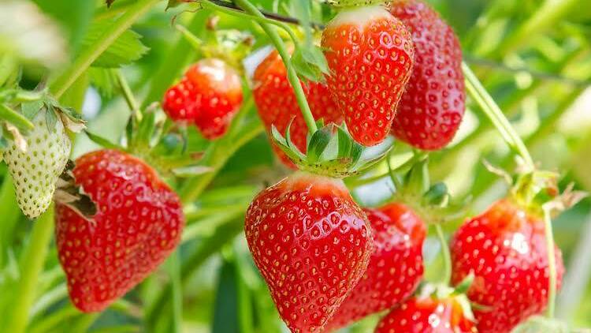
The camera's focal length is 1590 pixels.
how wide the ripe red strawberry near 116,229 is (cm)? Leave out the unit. 3.2
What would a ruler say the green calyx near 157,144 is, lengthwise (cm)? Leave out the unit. 3.4
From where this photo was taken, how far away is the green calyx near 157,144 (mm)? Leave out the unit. 424
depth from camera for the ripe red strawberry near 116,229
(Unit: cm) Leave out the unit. 40.4
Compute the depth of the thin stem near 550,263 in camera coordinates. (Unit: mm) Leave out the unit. 426
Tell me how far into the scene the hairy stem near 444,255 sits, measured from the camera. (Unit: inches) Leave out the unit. 16.9
